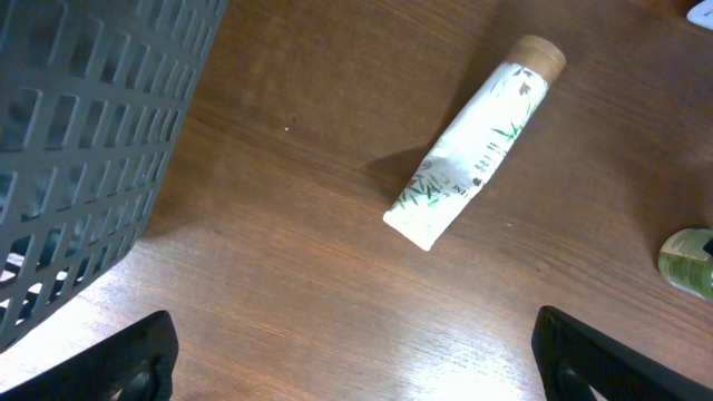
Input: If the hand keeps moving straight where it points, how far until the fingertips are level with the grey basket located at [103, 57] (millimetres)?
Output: 121 mm.
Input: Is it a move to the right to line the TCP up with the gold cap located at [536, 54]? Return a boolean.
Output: True
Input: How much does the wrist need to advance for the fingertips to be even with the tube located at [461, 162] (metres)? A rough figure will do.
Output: 0.25 m.
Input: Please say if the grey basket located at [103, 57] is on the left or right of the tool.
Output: Left.
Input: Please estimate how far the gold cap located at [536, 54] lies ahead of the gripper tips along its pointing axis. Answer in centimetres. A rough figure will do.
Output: 26 cm.
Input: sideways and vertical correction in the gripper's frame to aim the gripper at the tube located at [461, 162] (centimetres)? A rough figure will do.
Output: Right: 10 cm; down: 4 cm.
